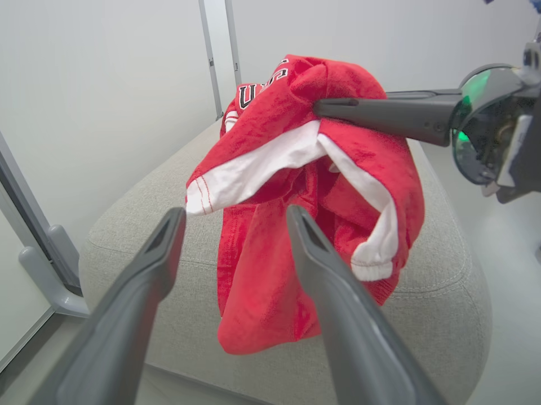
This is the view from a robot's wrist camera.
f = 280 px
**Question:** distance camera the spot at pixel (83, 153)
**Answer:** 665 millimeters

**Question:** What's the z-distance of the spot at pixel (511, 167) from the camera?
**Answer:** 122 millimeters

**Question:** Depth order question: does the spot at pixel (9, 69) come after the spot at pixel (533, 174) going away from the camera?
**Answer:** yes

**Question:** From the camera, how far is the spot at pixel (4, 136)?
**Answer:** 481 millimeters

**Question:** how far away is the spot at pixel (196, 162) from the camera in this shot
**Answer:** 516 millimeters

